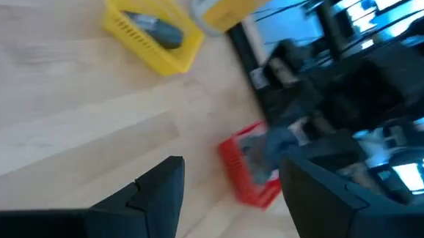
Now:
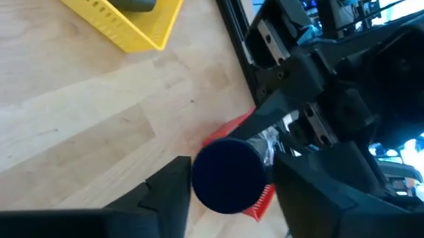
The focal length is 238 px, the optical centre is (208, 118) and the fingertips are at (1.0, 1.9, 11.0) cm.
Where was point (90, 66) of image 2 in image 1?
[135, 84]
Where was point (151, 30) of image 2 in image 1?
[178, 60]
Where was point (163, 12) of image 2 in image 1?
[187, 48]
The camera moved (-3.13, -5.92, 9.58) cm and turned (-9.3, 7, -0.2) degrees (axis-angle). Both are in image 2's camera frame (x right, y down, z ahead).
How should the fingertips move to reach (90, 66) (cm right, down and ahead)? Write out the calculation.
Same point in image 1: (135, 84)
Lens distortion: small
Corrected for the turn = (135, 84) rotated by (9.3, -7, 0.2) degrees = (98, 40)
Shift in y = 40 - 66 = -26 px
Pixels from centre = 40 - 118 = -78 px
Depth = (focal length · move down - pixels from centre · move ahead) / shift = (238 · (-5.92) - (-78) · 9.58) / (-26) = (-1408.96 - (-747.24)) / (-26) = -661.72 / (-26) = 25.5 cm
Right of the camera ≈ -12.8 cm
Down from the camera ≈ -5.6 cm
Offset = (right, down, depth) - fingertips = (-12.8, -5.6, 25.5) - (1.0, 1.9, 11.0) = (-13.8, -7.5, 14.5) cm
Would closing now pinch that exact spot? no
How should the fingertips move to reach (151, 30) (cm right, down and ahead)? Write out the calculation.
Same point in image 1: (178, 60)
Lens distortion: small
Corrected for the turn = (178, 60) rotated by (9.3, -7, 0.2) degrees = (145, 15)
Shift in y = 15 - 30 = -15 px
Pixels from centre = 15 - 118 = -103 px
Depth = (focal length · move down - pixels from centre · move ahead) / shift = (238 · (-5.92) - (-103) · 9.58) / (-15) = (-1408.96 - (-986.74)) / (-15) = -422.22 / (-15) = 28.1 cm
Right of the camera = (x - centre x) · depth / focal length = (151 - 208) · 28.1 / 238 = -6.7 cm
Down from the camera = (y - centre y) · depth / focal length = (30 - 118) · 28.1 / 238 = -10.4 cm
Offset = (right, down, depth) - fingertips = (-6.7, -10.4, 28.1) - (1.0, 1.9, 11.0) = (-7.7, -12.3, 17.1) cm
Would closing now pinch that exact spot? no
